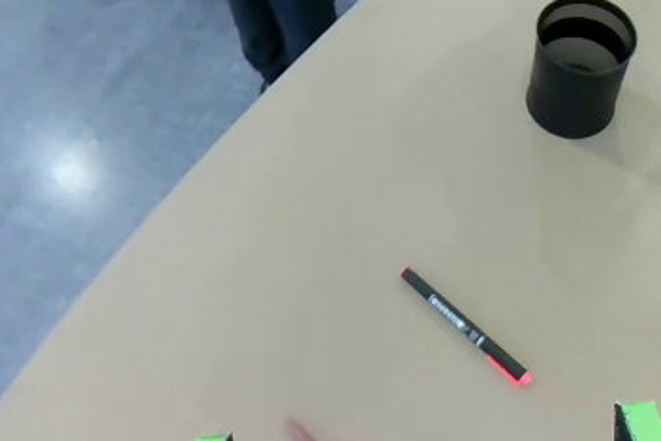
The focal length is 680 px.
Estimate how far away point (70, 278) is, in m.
1.60
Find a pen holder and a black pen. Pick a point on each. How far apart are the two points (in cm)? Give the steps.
Pen holder: at (584, 34), depth ≈ 55.7 cm
Black pen: at (521, 378), depth ≈ 51.3 cm
Difference in the image plane ≈ 29.0 cm
Depth difference = 55.7 - 51.3 = 4.4 cm
Distance = sqrt(difference in the image plane^2 + depth difference^2) = sqrt(29.0^2 + 4.4^2) = 29.3 cm
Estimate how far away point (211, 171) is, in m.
0.60
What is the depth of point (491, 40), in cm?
64.1
